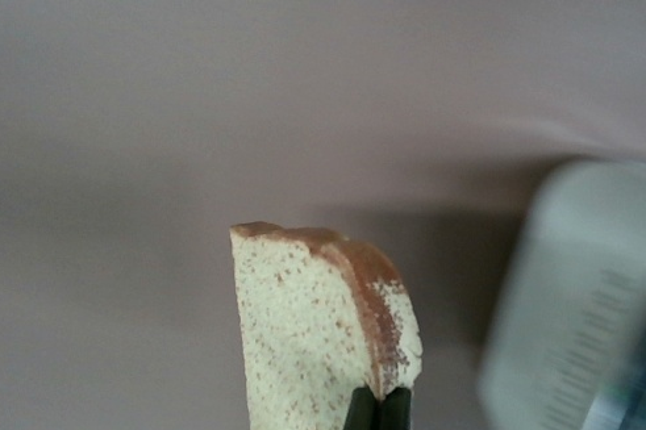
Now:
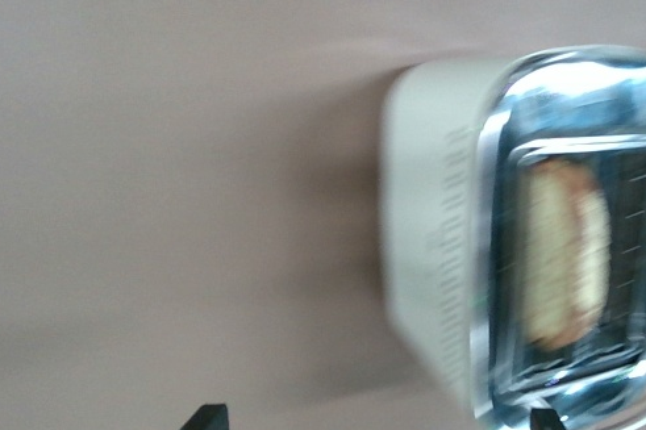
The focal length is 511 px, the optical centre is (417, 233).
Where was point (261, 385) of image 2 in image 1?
hidden
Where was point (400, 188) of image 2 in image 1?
[532, 282]
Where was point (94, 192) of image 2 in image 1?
[247, 210]
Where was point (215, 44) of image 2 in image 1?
[392, 98]
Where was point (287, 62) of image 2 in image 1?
[454, 127]
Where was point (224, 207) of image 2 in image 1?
hidden
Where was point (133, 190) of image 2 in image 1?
[281, 215]
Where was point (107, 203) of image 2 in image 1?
[255, 221]
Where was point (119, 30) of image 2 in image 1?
[309, 70]
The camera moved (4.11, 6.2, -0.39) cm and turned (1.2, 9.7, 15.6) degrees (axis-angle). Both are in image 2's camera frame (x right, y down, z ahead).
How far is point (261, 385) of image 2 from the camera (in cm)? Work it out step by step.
In image 1: hidden, so can't triangulate
Estimated depth ≈ 44.4 cm
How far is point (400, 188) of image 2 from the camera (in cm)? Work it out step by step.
In image 1: (532, 282)
Lens distortion: small
Corrected for the turn = (532, 282) rotated by (-1.2, -9.7, -15.6) degrees = (455, 271)
Parallax in y = 271 - 188 = 83 px
Pixels from centre = 271 - 233 = 38 px
Depth = (focal length × move down - pixels from centre × move ahead) / parallax = (511 × 6.2 - 38 × (-0.39)) / 83 = (3168.2 - (-14.82)) / 83 = 3183.02 / 83 = 38.3 cm
